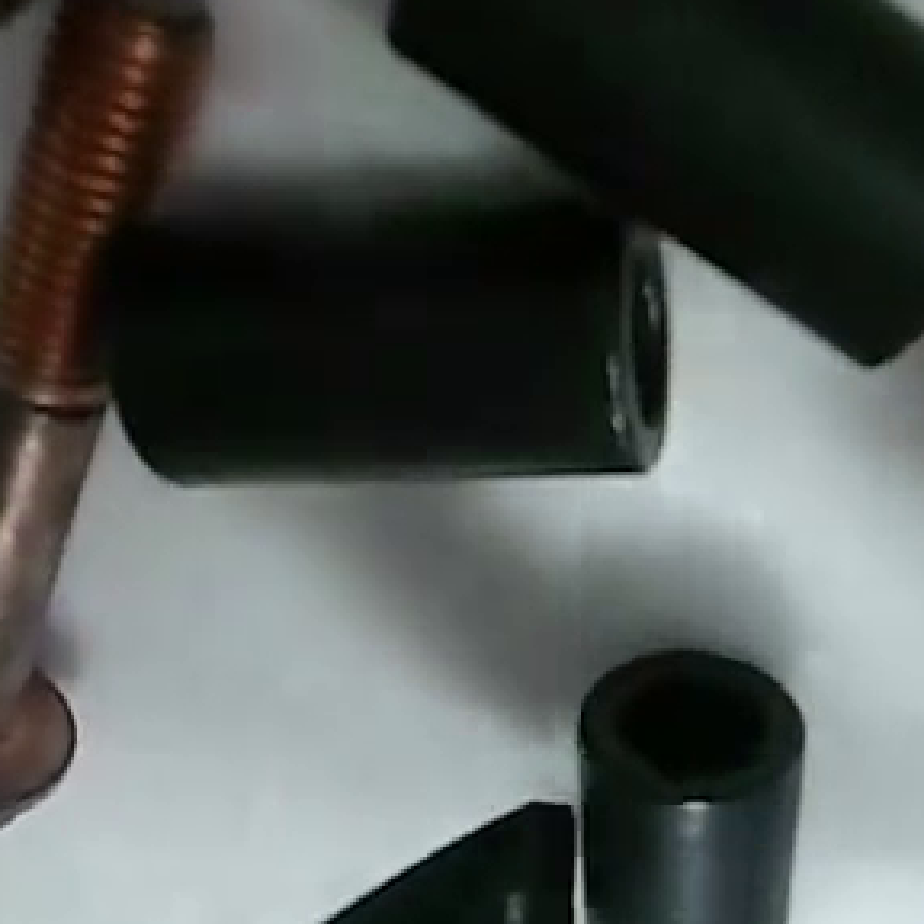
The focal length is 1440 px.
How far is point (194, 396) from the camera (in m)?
0.09
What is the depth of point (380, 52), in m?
0.09
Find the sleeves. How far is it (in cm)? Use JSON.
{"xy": [376, 348], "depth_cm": 9.0}
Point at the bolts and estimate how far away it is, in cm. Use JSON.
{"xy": [24, 457], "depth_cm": 10.7}
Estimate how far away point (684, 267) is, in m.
0.10
